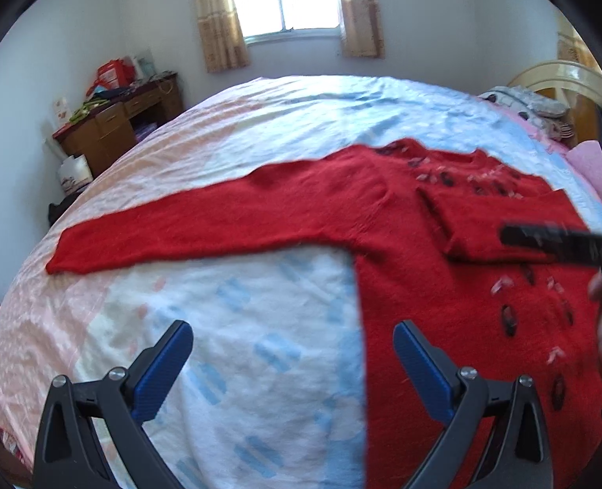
Less than 9cm from the camera: is that where the bed sheet seen at (259, 319) is? no
Along the viewing direction, how far away is the red knit sweater seen at (377, 221)? Measure in cm. Tell me briefly. 19.5cm or so.
Let me know the depth of the wooden desk seen at (118, 122). Measure in cm. Answer in a sentence. It's about 113.4cm away.
Given the surface at (344, 298) and the surface at (207, 62), return the one closer to the camera. Answer in a sentence. It's the surface at (344, 298).
Where along the depth axis is the surface at (325, 192), counting from the camera? Measure in cm. Answer in a sentence. I'd say 23.2cm.
how far away is the surface at (217, 141) from the camera in this shot
Measure in cm. Tell me briefly. Estimated at 38.3cm.
Is it the case that the surface at (108, 327) lies farther from the camera than the surface at (307, 174)? no
